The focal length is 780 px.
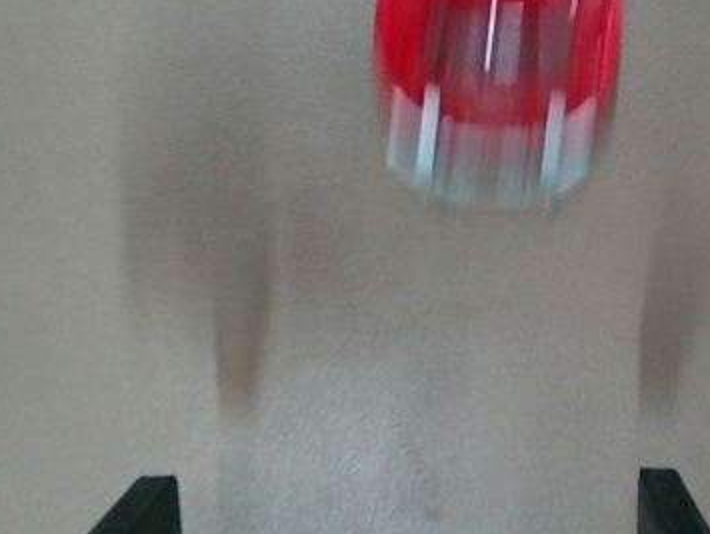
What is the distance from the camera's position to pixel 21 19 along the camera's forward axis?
16.2 cm

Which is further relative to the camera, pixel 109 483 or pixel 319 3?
pixel 109 483

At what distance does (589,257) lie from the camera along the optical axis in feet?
0.514

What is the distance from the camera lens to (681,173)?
5.92 inches

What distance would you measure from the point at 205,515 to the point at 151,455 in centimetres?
1.8

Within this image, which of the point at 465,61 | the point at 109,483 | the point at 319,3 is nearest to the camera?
the point at 465,61

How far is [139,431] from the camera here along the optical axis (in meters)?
0.178

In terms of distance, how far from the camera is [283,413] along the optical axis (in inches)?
6.81

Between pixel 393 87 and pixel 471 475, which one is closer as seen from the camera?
pixel 393 87

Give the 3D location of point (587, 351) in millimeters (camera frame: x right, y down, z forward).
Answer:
(49, 18, 161)

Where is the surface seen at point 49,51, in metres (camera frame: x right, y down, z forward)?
(-0.061, -0.044, 0.162)

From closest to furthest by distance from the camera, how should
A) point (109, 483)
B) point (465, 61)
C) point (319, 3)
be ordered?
point (465, 61)
point (319, 3)
point (109, 483)

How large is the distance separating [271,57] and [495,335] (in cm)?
7.3

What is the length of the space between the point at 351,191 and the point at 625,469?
0.084 meters

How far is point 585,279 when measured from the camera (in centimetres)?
15.8

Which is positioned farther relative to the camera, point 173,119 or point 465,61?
point 173,119

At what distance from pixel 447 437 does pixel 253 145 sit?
0.074 metres

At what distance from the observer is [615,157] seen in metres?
0.151

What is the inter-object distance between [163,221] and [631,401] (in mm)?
106

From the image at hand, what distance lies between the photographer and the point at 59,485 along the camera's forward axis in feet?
0.601

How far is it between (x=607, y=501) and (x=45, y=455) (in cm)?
12.2

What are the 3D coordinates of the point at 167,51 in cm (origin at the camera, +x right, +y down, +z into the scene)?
(-3.8, -4.4, 15.9)

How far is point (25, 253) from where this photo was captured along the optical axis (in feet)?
0.566
